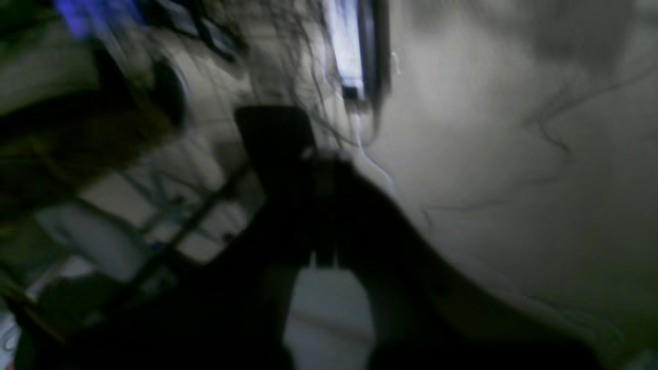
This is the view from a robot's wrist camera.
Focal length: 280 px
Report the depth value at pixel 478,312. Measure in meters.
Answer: 0.050 m
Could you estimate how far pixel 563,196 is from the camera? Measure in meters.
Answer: 0.156 m
